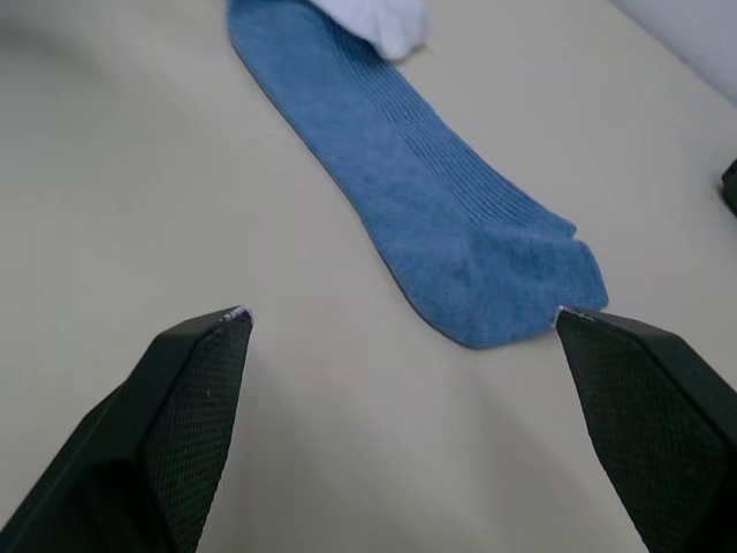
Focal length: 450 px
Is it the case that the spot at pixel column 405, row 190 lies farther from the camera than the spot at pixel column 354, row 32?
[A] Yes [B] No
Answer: [B]
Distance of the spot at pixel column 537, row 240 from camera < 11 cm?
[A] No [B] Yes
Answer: [A]
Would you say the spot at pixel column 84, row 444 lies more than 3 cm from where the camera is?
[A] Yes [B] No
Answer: [A]
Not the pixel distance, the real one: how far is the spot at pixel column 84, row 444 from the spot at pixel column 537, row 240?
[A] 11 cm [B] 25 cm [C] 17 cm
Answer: [C]
